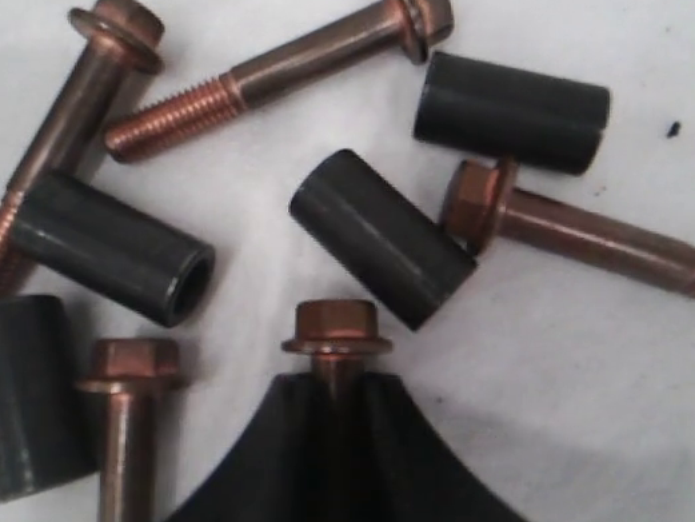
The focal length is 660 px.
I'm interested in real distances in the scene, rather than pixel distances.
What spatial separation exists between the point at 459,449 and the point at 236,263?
0.06m

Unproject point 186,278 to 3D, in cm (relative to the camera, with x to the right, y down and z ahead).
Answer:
(-3.1, 0.3, 12.5)

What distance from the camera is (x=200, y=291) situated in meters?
0.13

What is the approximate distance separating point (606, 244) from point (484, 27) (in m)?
0.05

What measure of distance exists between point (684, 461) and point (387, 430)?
0.07 meters

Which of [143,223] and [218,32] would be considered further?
[218,32]

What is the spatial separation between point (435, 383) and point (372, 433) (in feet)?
0.12

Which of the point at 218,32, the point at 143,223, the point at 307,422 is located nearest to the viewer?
the point at 307,422

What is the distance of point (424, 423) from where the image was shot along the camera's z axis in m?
0.10

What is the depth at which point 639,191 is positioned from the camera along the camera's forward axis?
5.30 inches

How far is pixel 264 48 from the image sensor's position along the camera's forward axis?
0.14m

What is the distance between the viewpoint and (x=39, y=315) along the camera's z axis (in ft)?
0.39

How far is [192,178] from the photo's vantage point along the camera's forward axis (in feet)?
0.45

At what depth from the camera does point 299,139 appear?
13.9 cm

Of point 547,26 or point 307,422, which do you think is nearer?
point 307,422

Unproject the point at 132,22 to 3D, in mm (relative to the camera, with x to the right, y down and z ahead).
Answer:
(-42, -47, 129)

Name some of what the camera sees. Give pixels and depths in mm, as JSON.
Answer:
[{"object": "bolt", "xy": [335, 319], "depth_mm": 108}]

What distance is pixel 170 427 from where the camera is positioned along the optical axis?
0.421 ft
